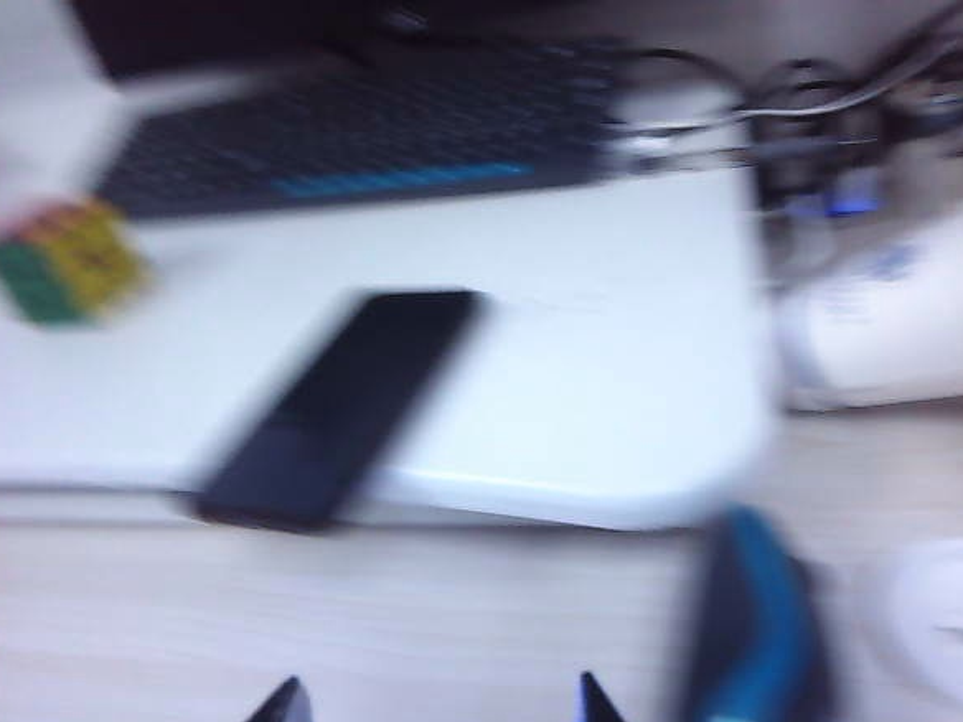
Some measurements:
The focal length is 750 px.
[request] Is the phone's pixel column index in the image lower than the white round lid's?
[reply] yes
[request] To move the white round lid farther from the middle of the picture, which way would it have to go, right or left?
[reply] right
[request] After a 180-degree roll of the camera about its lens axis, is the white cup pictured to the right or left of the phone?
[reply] left
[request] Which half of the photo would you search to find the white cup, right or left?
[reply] right
